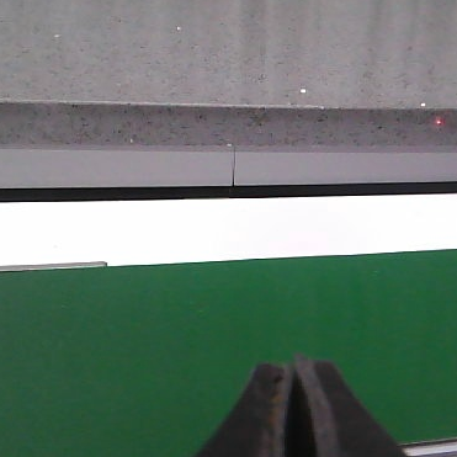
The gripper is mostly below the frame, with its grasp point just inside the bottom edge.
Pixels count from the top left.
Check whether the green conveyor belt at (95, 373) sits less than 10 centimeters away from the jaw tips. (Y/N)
N.
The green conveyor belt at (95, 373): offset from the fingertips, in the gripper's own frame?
9.9 centimeters left; 9.4 centimeters down; 18.6 centimeters forward.
